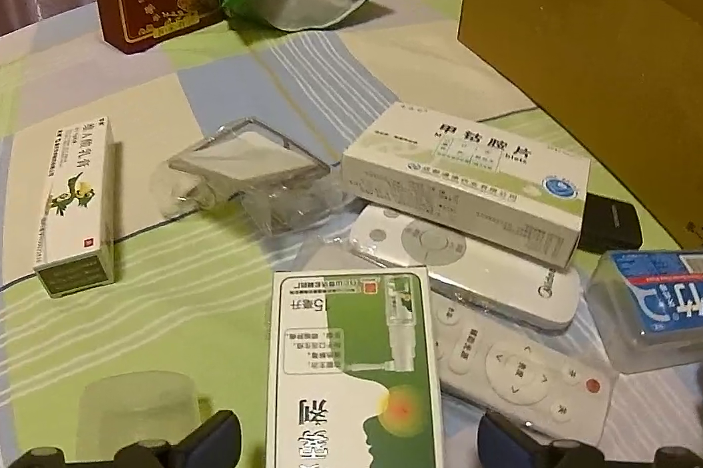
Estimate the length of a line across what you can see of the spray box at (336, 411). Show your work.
Physical span ≈ 5.2 cm
Endpoints: (268, 413), (441, 410)
Span in pixels = √((441 − 268)² + (413 − 410)²) = 173 px
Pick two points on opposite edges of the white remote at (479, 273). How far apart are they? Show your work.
Physical span ≈ 11.1 cm
Endpoints: (350, 231), (577, 305)
Span in pixels = √((577 − 350)² + (305 − 231)²) = 239 px
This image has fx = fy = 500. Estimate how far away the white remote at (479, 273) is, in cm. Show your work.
Depth = focal length × physical span / span in pixels = 500 × 11.1 / 239 = 23.2 cm
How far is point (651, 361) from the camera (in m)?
0.20
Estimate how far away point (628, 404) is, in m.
0.19
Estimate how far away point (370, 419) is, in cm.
14.4
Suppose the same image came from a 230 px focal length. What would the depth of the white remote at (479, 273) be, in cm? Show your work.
Depth = focal length × physical span / span in pixels = 230 × 11.1 / 239 = 10.7 cm
